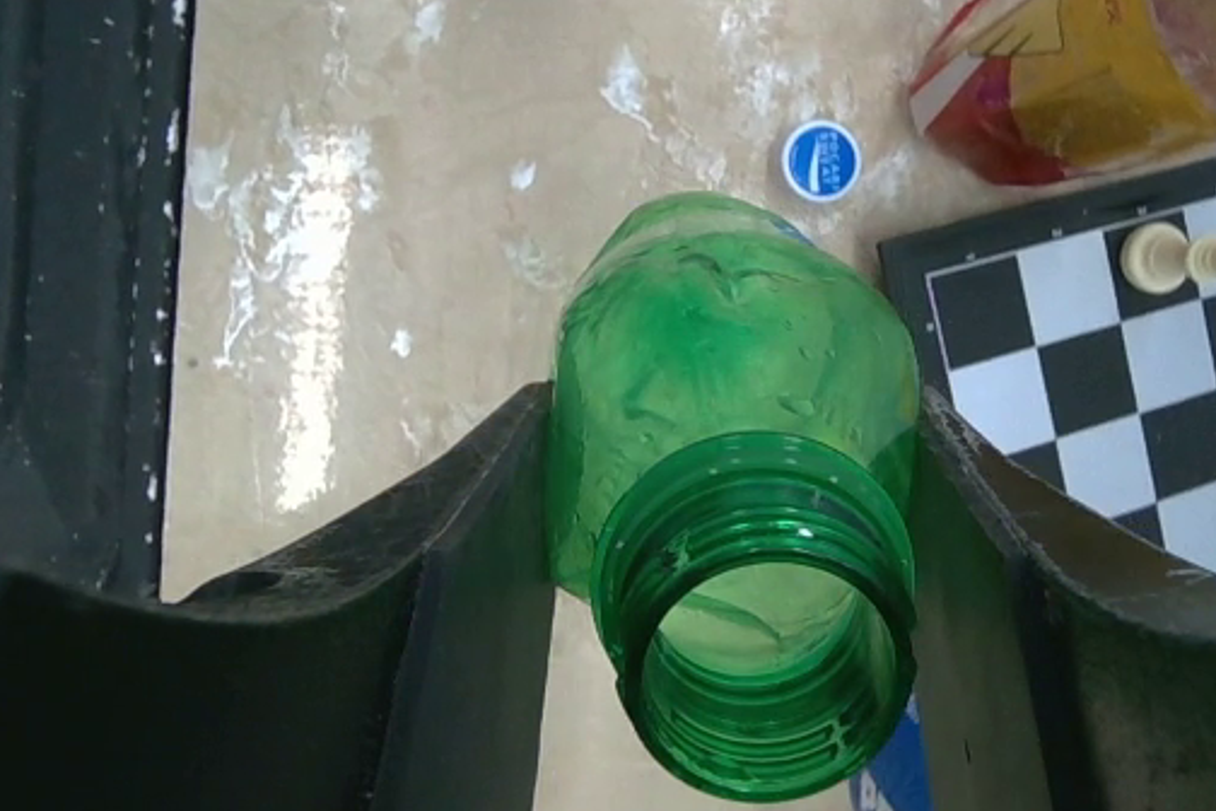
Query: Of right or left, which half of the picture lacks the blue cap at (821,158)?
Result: Left.
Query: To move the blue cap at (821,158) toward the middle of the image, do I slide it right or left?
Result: Left.
